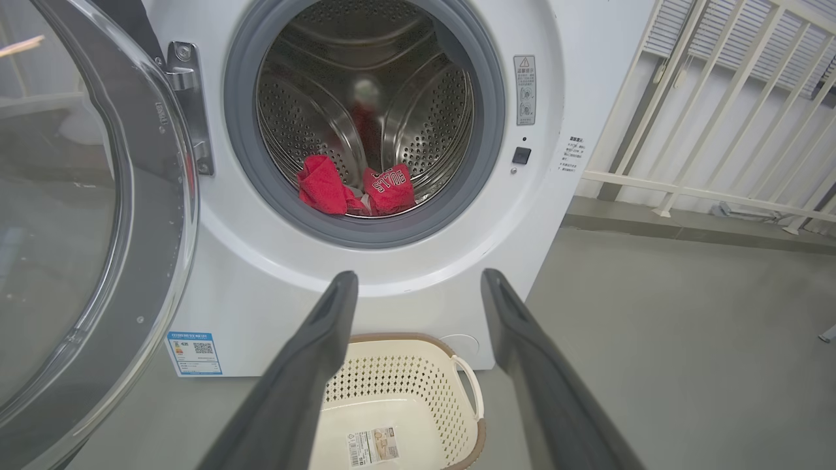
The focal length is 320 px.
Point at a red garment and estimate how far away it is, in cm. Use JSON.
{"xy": [390, 191], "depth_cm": 50.2}
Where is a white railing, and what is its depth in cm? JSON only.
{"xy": [744, 154], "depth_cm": 147.5}
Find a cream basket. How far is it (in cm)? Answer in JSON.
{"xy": [396, 392], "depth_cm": 60.5}
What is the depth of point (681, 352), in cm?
93.1
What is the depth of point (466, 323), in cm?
56.6
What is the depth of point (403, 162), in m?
0.52
